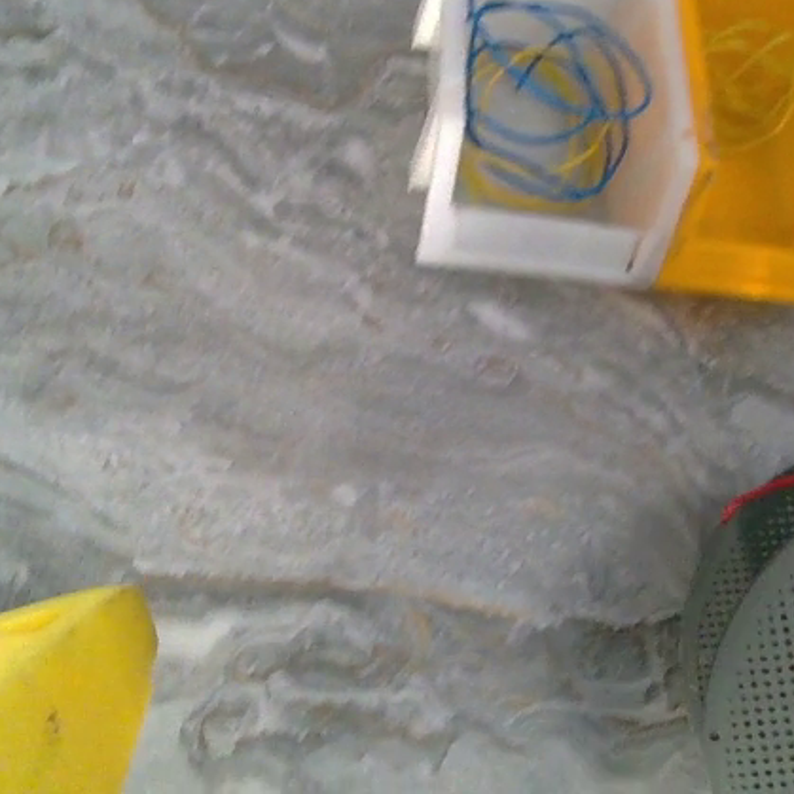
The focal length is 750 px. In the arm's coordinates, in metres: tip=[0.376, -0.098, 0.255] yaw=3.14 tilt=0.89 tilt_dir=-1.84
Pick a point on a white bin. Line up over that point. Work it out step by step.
White bin: at (533, 247)
Spot straight below the gripper: (317, 641)
Gap right in the picture ≈ 0.081 m
Gap up in the picture ≈ 0.173 m
Picture right, in the arm's axes = (cos(yaw), sin(yaw)) = (cos(3.14), sin(3.14)) = (-1.000, 0.002)
Picture up, in the arm's axes = (-sin(yaw), cos(yaw)) = (-0.002, -1.000)
Move = gap right × picture right + gap up × picture up = 0.081 × (-1.000, 0.002) + 0.173 × (-0.002, -1.000) = (-0.081, -0.173) m
New position = tip + move = (0.376, -0.098) + (-0.081, -0.173) = (0.295, -0.271) m
Length of the move = √((-0.081)² + (-0.173)²) = 0.191 m
Lined up before the move (within 0.02 m)? 0.191 ≥ 0.02, so no
